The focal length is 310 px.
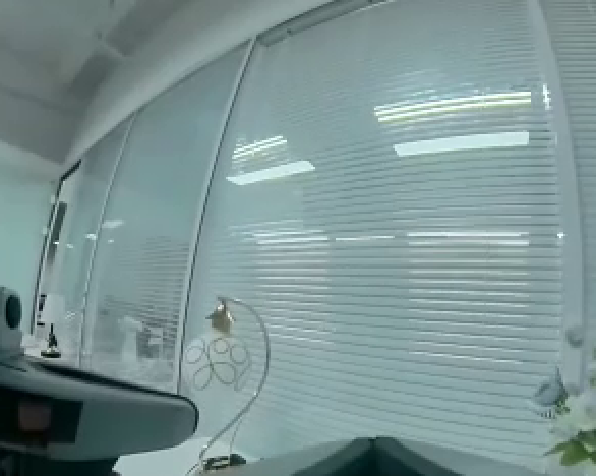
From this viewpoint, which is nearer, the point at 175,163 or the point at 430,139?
the point at 430,139

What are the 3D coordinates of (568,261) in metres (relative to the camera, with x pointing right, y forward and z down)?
(0.487, 0.420, 0.029)

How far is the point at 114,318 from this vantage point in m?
1.445

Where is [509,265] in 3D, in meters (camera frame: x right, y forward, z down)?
(0.402, 0.495, 0.045)

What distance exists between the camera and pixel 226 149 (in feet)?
3.835

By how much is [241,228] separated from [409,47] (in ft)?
2.452

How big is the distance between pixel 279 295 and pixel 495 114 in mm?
702

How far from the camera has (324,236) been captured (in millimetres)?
781

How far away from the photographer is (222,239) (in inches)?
40.50

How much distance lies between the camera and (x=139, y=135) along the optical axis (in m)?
1.823

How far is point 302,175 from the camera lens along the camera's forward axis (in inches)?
35.07

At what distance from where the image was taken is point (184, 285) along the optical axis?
1.077 metres

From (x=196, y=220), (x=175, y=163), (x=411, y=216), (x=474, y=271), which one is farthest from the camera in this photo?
(x=175, y=163)

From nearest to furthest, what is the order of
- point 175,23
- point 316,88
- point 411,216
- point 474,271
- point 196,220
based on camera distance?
point 474,271, point 411,216, point 316,88, point 196,220, point 175,23

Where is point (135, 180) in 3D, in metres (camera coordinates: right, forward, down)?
(-0.887, 1.655, -0.323)

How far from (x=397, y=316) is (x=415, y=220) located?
0.711 ft

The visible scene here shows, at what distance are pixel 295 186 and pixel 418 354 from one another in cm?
56.9

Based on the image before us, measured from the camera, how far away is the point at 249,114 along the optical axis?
1.157 metres

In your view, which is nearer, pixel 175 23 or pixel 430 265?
pixel 430 265

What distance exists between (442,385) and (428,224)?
0.342 metres

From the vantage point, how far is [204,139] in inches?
50.44

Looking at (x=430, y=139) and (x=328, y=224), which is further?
(x=328, y=224)

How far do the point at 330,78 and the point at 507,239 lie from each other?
2.457 ft
